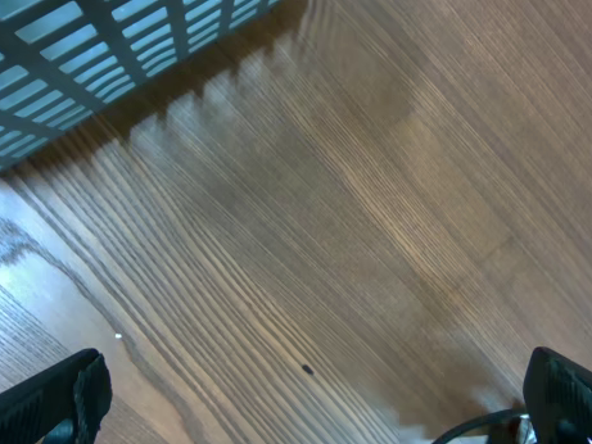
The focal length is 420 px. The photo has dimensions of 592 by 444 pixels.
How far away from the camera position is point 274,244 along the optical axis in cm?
38.0

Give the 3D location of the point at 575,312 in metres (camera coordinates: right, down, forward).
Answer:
(0.300, 0.097, 0.427)

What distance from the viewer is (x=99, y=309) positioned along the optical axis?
359mm

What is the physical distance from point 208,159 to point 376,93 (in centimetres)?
16.9

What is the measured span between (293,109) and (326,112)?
0.103 feet

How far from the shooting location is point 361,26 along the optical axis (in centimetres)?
39.1

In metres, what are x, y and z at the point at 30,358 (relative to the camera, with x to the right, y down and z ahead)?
(-0.219, 0.113, 0.352)

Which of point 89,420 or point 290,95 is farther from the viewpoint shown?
point 290,95

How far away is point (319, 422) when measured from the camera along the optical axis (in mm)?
387

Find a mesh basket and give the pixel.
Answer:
(36, 69)

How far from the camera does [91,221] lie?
14.09 inches

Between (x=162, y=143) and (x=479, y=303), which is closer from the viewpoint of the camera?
(x=162, y=143)

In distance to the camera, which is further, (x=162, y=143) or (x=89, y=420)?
(x=162, y=143)

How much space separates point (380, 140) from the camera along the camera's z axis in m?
0.394

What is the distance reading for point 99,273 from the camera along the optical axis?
0.359 meters

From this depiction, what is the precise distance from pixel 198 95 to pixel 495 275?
1.096 ft

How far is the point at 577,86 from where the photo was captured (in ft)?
1.397

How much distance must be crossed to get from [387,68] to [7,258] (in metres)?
0.370
